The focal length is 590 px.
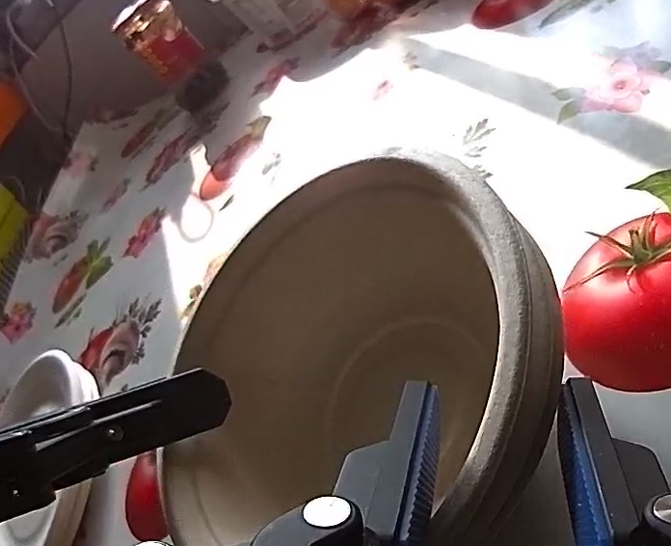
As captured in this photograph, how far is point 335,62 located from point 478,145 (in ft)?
0.74

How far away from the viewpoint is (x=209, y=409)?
0.18 meters

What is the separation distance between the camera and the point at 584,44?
26.8cm

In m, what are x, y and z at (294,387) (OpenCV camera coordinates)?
(-0.015, 0.039, 0.200)

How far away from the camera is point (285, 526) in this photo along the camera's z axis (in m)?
0.08

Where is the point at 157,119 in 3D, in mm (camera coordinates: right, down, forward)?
(-242, -195, 744)

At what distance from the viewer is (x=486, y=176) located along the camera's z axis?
10.07 inches

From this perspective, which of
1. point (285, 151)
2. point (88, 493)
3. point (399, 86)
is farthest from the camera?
point (285, 151)

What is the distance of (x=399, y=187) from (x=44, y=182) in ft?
3.03

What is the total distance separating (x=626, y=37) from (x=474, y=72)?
0.297ft

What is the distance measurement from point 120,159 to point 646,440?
2.439 feet

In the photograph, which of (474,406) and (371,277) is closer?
(474,406)

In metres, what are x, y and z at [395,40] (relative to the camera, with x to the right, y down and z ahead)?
(0.039, -0.171, 0.412)

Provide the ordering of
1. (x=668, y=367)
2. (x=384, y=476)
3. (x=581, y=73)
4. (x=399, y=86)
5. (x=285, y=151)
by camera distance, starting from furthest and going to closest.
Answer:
(x=285, y=151), (x=399, y=86), (x=581, y=73), (x=668, y=367), (x=384, y=476)

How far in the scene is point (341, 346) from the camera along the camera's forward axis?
0.20 meters

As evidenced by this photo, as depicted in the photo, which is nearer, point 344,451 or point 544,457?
point 544,457

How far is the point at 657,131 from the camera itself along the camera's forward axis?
0.20 meters

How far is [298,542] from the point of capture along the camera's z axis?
78mm

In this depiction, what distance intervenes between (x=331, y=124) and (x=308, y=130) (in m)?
0.02

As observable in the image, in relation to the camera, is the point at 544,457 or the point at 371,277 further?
the point at 371,277

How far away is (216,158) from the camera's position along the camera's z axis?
49.0cm

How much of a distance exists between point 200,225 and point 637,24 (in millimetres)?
319

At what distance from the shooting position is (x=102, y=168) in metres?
0.77
